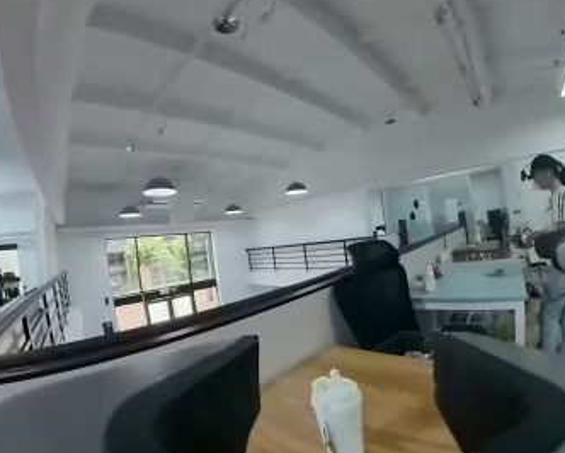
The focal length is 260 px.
Given the spot at (540, 28) and the spot at (336, 441), return the one farther from the camera.
Options: the spot at (540, 28) | the spot at (336, 441)

the spot at (540, 28)

What distance is the spot at (230, 120) from the camera at?
Options: 2.6 m | 5.1 m

5.1 m

How much distance separates the camera from the spot at (428, 4)?
Options: 12.6 m | 3.5 m | 6.6 m | 1.8 m

1.8 m

